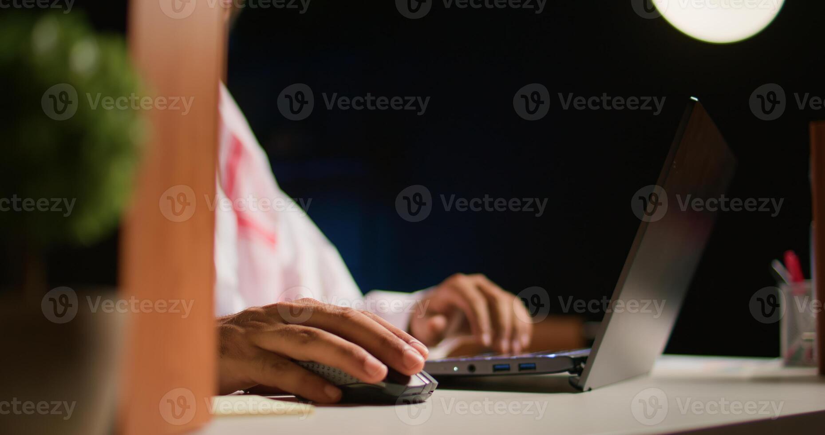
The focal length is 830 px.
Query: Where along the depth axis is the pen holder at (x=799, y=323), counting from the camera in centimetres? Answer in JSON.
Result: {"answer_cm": 100.6}
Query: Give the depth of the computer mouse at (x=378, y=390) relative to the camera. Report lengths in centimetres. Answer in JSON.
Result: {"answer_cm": 60.4}
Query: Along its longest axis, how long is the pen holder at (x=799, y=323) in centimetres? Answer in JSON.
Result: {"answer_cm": 10.0}
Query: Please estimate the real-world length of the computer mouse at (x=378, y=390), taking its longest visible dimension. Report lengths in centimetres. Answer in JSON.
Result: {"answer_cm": 10.3}
